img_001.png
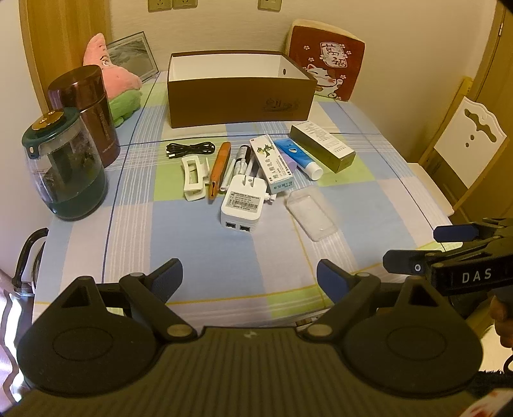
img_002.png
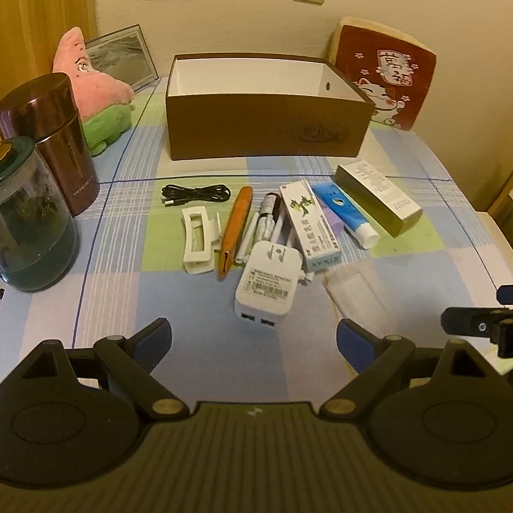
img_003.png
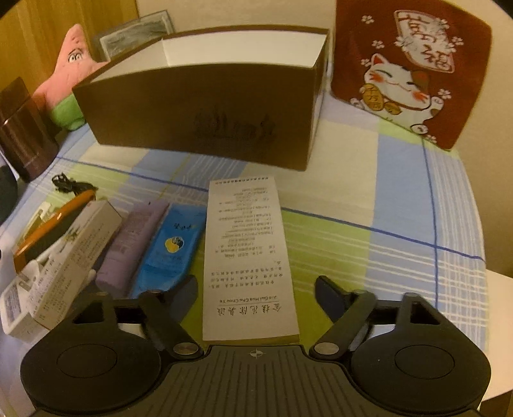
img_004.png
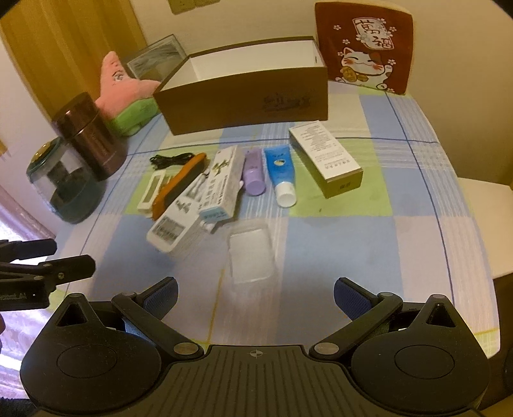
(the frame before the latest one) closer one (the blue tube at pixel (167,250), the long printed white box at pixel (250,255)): the long printed white box
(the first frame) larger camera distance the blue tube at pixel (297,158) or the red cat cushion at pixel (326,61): the red cat cushion
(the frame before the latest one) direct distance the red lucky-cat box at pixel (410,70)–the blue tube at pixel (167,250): 0.37 metres
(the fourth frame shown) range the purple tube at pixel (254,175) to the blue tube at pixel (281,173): 0.04 metres
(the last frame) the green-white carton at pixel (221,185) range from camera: 0.31 metres
